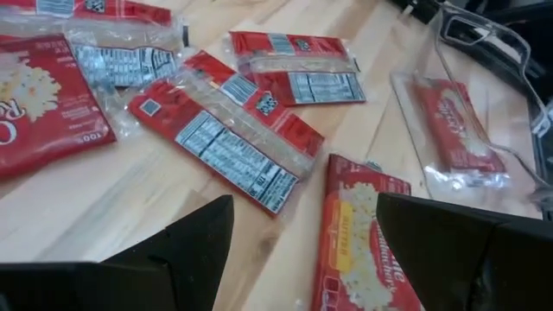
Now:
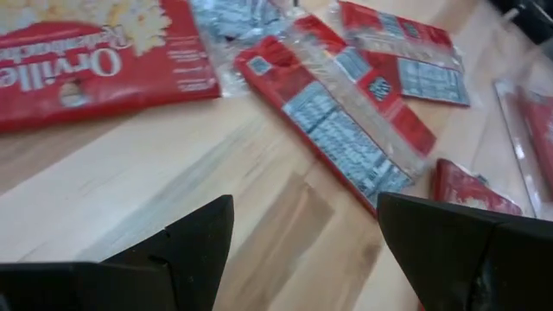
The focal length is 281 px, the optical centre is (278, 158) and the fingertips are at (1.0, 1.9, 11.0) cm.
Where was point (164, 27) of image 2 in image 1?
[55, 92]
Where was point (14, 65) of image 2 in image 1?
out of view
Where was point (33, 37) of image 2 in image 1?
out of view
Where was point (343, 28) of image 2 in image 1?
[234, 56]
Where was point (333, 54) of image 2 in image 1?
[220, 84]
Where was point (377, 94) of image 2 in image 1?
[264, 110]
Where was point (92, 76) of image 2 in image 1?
out of view
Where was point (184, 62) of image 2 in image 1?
[78, 118]
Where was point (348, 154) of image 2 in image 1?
[237, 167]
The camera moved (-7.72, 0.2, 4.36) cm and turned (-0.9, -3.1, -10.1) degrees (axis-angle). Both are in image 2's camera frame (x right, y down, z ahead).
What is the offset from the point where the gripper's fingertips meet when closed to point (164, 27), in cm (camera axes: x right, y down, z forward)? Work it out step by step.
In image 1: (55, 92)
Lens distortion: small
Without the rotation = (55, 92) rotated by (0.9, 3.1, 10.1) degrees = (92, 54)
Parallax in x = 92 − 164 = -72 px
Pixels from centre = 92 − 278 = -186 px
Depth = (focal length × move right − pixels from centre × move ahead) / parallax = (281 × (-7.72) − (-186) × 4.36) / (-72) = (-2169.32 − (-810.96)) / (-72) = -1358.36 / (-72) = 18.9 cm
Right of the camera ≈ -7.8 cm
Down from the camera ≈ -8.9 cm
Offset = (right, down, depth) − fingertips = (-7.8, -8.9, 18.9) − (1.0, 1.9, 11.0) = (-8.8, -10.8, 7.9) cm
Between the fingers? no
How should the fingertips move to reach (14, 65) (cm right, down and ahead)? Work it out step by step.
In image 1: out of view, so can't triangulate
Depth ≈ 14.4 cm
Right of the camera ≈ -13.7 cm
Down from the camera ≈ -4.8 cm
Offset = (right, down, depth) − fingertips = (-13.7, -4.8, 14.4) − (1.0, 1.9, 11.0) = (-14.7, -6.7, 3.4) cm
Between the fingers? no
